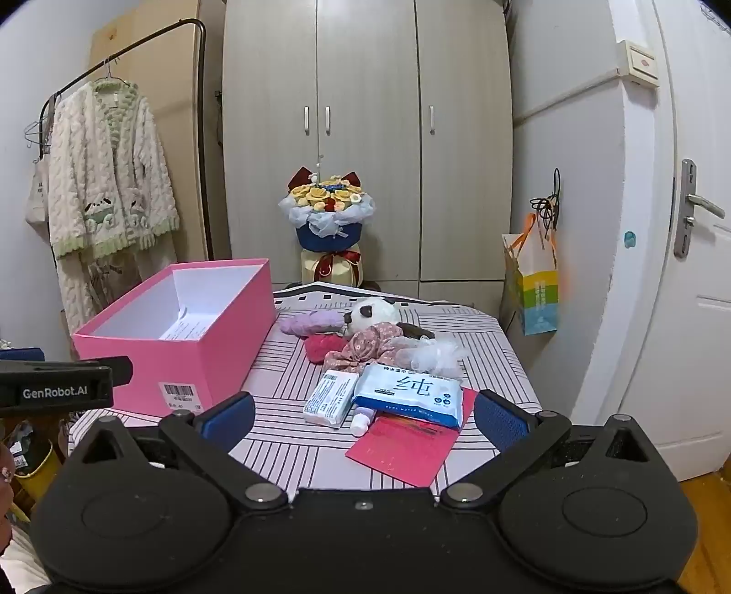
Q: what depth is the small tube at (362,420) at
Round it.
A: 35 cm
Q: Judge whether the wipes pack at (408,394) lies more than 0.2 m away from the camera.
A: Yes
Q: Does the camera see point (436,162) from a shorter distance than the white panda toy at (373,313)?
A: No
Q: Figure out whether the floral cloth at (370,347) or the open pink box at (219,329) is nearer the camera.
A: The open pink box
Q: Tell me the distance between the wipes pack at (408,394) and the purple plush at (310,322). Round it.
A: 20 cm
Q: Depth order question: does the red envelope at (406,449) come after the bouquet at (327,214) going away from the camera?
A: No
